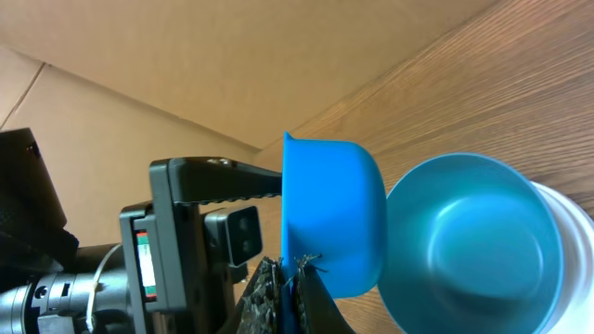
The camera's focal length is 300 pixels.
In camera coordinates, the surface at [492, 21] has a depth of 39.5 centimeters.
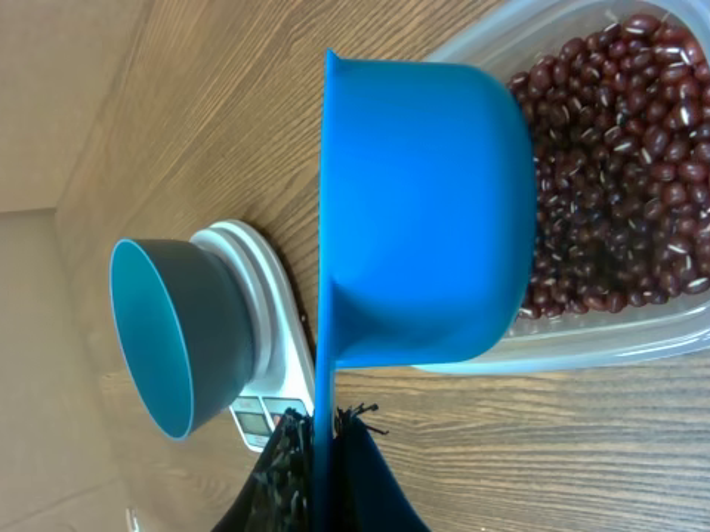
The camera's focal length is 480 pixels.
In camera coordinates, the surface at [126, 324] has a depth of 44.0 centimeters.
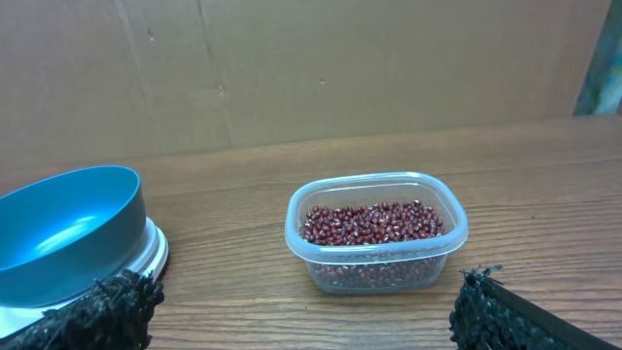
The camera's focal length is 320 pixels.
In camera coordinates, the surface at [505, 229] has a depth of 34.9 centimeters.
